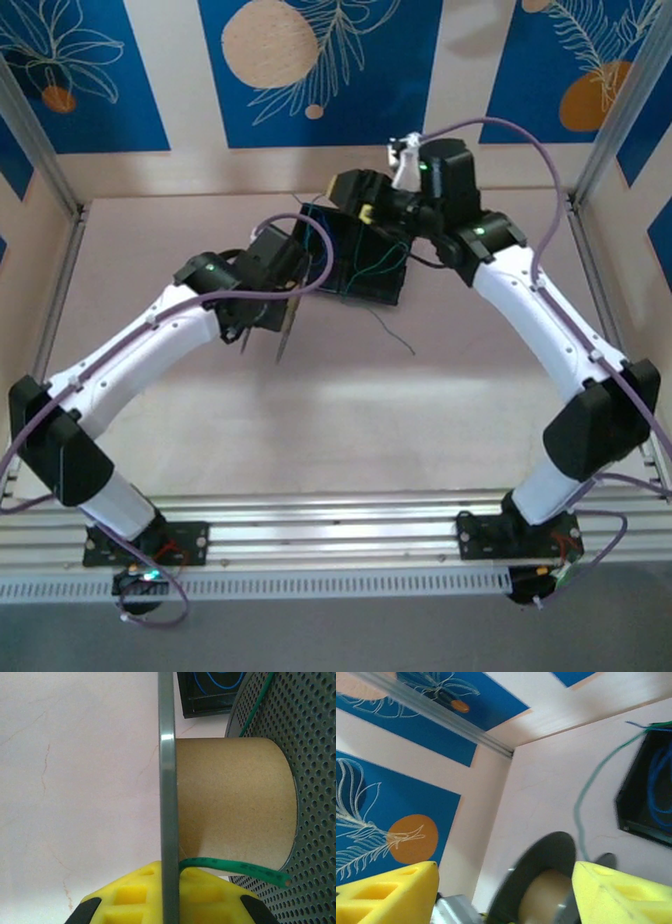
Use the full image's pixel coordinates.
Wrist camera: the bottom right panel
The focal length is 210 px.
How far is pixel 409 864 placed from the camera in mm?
659

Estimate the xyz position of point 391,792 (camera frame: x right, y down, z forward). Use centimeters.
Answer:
(-34.3, -1.7, 63.3)

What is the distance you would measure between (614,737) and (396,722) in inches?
24.43

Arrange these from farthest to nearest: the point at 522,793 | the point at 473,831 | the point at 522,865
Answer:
the point at 473,831
the point at 522,793
the point at 522,865

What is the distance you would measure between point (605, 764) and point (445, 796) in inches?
20.13

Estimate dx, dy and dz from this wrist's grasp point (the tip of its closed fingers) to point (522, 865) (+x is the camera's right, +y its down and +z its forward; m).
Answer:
(0.021, 0.043, 0.142)

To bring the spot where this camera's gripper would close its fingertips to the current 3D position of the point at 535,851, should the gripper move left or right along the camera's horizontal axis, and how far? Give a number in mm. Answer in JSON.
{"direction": "right", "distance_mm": 38}

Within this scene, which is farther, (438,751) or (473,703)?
(438,751)

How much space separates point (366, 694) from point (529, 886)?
2.247 feet

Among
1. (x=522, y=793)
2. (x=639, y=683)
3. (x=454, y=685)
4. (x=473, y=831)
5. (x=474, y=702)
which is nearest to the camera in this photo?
(x=639, y=683)

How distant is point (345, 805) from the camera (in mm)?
569

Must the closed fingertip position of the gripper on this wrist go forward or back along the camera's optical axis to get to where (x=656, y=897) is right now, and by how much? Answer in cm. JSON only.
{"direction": "back", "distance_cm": 3.0}

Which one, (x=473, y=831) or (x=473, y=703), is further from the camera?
(x=473, y=831)

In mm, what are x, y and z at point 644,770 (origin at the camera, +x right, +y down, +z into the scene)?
(236, -47, 342)

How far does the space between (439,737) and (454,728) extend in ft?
0.207

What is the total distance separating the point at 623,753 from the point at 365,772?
2.224 ft

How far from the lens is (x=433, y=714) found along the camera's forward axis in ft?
2.246

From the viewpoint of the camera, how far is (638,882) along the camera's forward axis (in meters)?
0.071

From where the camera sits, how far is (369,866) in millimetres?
600

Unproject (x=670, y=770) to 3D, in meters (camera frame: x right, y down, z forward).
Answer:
(0.293, -0.049, 0.356)

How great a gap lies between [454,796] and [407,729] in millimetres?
264

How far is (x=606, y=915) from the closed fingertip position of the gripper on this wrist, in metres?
0.043

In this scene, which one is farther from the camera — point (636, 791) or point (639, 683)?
point (639, 683)

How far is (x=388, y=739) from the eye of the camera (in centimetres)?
62.7

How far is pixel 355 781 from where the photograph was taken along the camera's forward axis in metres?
0.581

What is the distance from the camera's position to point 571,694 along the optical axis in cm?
48.0

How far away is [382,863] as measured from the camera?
0.618m
